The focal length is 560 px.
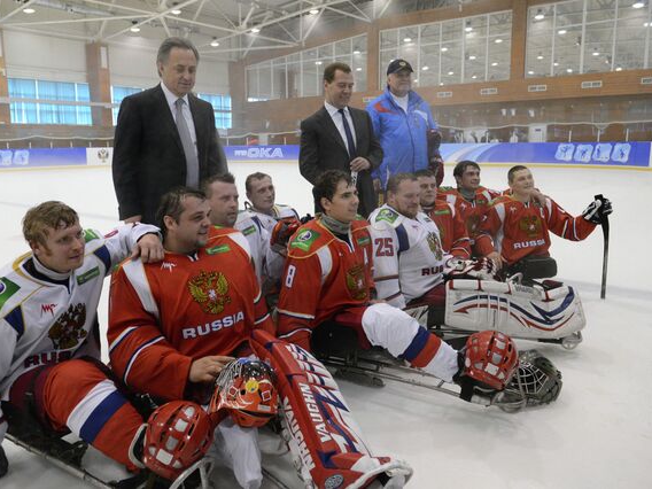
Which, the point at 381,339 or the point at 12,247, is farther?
the point at 12,247

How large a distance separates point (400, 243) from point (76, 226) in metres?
1.71

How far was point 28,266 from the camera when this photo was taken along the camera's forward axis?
6.23 feet

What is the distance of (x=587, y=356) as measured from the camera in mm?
3105

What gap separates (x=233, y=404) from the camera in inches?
64.5

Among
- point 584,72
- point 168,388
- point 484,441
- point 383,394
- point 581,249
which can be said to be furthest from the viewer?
point 584,72

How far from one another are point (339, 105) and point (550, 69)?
20201 millimetres

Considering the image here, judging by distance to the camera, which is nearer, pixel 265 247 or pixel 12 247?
pixel 265 247

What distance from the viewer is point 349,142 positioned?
3685 millimetres

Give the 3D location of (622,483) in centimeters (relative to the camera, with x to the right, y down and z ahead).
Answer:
(101, 82, 193)

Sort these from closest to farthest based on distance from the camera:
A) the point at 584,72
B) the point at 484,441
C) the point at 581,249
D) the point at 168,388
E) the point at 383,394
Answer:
the point at 168,388 < the point at 484,441 < the point at 383,394 < the point at 581,249 < the point at 584,72

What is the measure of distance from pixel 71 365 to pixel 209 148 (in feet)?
5.03

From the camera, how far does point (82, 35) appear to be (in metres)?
24.5

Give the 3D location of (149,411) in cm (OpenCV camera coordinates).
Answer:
(-63, 60, 198)

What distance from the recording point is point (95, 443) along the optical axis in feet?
5.49

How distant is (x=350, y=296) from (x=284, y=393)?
2.86 ft

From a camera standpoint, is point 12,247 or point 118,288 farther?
point 12,247

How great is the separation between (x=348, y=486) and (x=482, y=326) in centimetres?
161

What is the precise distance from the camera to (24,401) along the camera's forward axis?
1846mm

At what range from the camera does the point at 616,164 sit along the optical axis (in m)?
13.9

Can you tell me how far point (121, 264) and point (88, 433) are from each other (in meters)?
0.61

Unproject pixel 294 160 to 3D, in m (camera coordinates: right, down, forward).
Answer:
(-1.10, -2.92, 19.23)

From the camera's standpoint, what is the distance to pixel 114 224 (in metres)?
7.51
